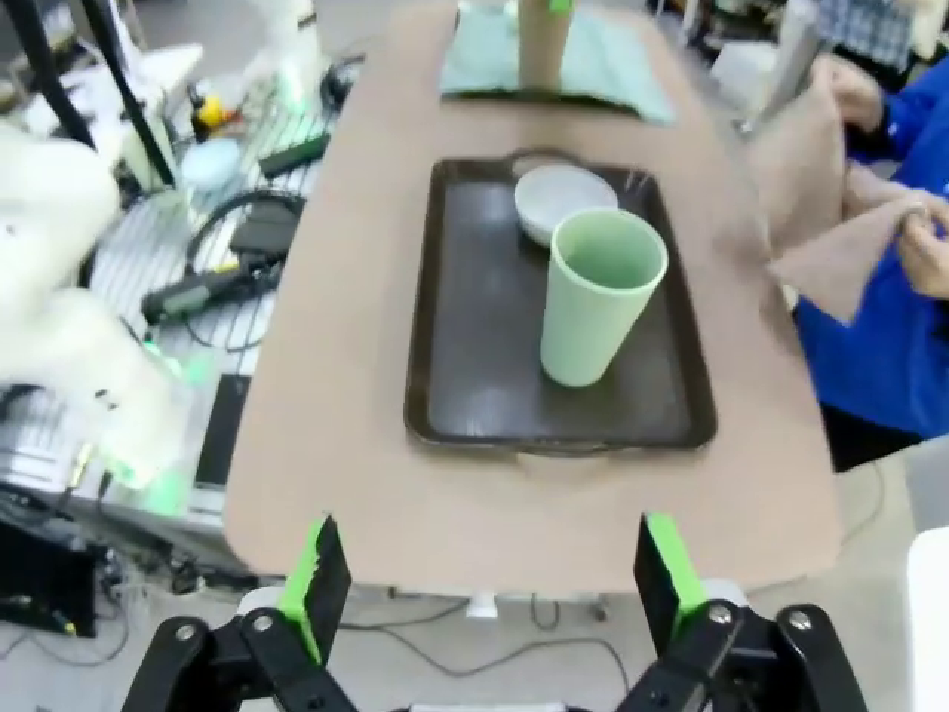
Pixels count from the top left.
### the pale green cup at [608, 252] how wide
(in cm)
7.7 centimeters

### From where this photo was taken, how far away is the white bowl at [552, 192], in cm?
60.2 centimeters

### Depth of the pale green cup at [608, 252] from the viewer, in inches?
17.1 inches

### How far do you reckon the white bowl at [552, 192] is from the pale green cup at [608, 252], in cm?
20.1 centimeters

